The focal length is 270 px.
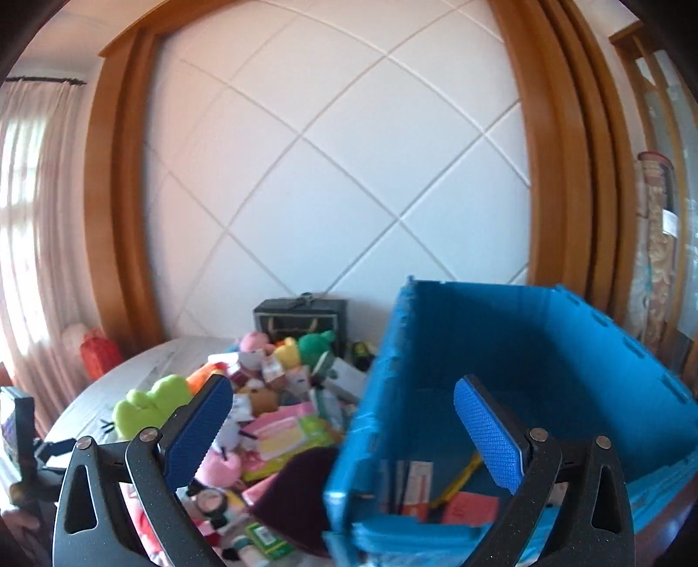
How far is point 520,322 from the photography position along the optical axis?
1.820ft

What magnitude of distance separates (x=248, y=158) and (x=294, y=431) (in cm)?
83.6

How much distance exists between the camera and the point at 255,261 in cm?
89.8

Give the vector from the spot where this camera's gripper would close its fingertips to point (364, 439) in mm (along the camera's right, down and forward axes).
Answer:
(13, 62, 38)

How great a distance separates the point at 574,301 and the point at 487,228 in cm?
41.0

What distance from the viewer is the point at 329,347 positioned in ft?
2.500

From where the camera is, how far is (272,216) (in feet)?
2.769

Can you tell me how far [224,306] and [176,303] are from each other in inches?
10.36

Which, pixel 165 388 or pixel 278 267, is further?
pixel 278 267

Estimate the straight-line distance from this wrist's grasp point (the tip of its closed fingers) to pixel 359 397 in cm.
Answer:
52.2

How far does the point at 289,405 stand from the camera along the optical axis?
1.696 ft

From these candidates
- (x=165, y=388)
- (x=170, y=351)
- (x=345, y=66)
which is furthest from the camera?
(x=170, y=351)

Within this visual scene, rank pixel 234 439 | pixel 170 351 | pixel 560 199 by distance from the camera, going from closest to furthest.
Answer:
pixel 234 439
pixel 560 199
pixel 170 351

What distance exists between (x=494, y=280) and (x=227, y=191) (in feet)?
3.180

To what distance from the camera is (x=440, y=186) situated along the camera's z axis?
739mm

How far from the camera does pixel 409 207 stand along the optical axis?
774 millimetres

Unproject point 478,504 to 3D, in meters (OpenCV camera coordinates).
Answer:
(0.203, 0.314, 0.277)

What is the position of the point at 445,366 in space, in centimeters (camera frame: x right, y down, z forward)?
(25.6, 17.5, 63.4)

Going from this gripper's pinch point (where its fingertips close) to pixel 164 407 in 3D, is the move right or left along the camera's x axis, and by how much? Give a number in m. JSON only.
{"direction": "left", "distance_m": 0.351}

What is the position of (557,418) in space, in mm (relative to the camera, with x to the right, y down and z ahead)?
(444, 251, 385)

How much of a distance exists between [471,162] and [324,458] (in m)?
0.862

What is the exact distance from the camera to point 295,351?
0.725 m

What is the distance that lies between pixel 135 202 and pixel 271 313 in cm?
77.2

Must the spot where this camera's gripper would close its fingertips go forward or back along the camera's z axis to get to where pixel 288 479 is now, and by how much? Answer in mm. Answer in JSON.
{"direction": "forward", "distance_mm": 178}

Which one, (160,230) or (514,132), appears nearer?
(514,132)

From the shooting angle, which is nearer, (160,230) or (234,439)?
(234,439)

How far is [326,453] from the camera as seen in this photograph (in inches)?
14.30
